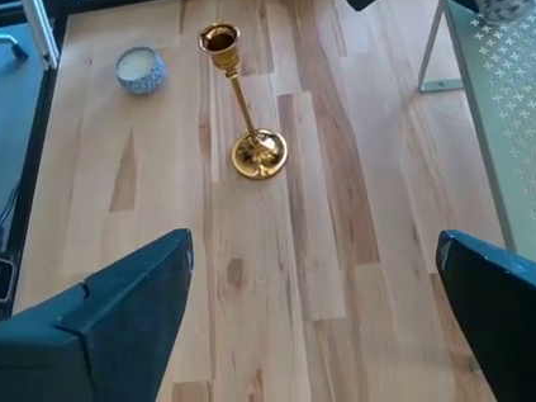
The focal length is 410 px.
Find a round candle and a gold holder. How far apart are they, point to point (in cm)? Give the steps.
Round candle: at (137, 65), depth ≈ 54.6 cm
Gold holder: at (260, 146), depth ≈ 48.7 cm
Gap across the image ≈ 20.2 cm
Depth gap = 54.6 - 48.7 = 5.9 cm
Total distance = √(gap across the image² + depth gap²) = √(20.2² + 5.9²) = 21.0 cm
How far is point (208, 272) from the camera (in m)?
0.44
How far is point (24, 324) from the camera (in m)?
0.06
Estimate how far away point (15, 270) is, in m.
0.46
